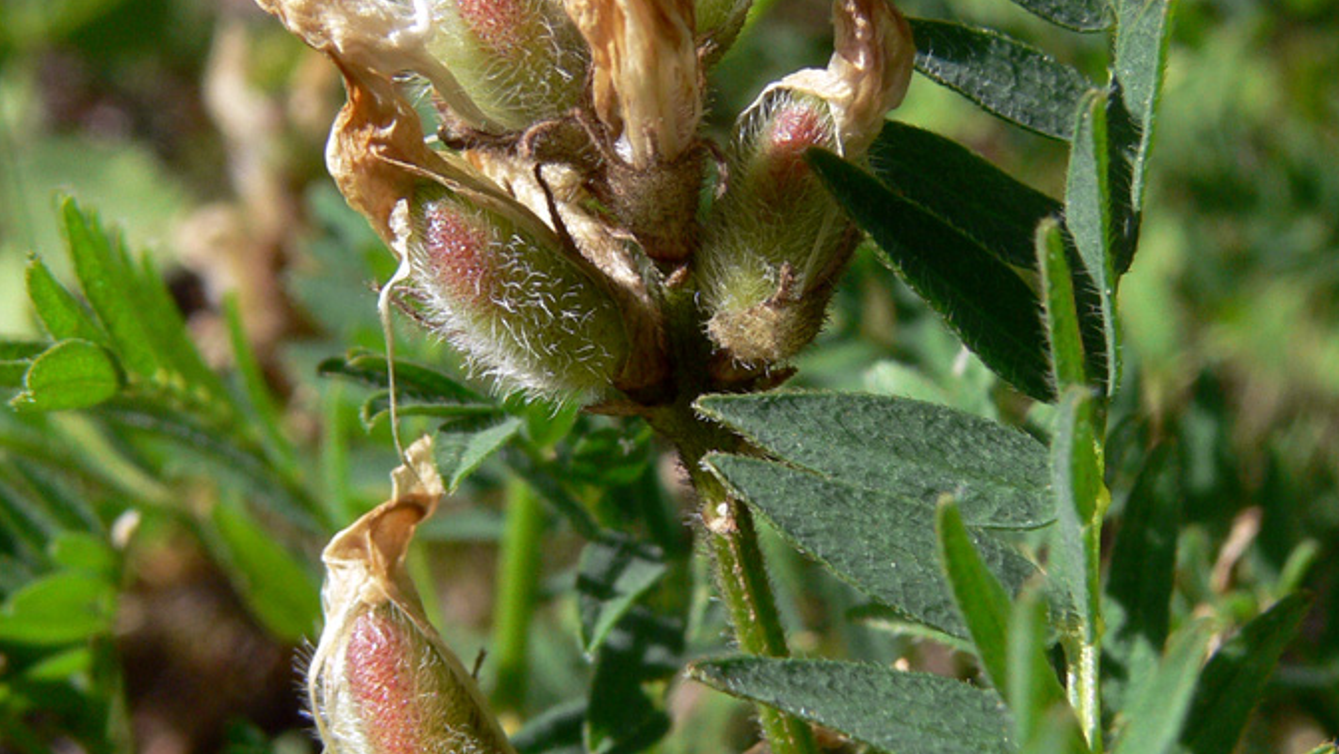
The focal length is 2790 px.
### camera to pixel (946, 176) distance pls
4.9 inches

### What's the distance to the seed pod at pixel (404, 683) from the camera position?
4.8 inches

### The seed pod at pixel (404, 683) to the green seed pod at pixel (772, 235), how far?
1.0 inches

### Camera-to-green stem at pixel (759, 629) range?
4.9 inches

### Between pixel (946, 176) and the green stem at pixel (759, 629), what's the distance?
0.9 inches

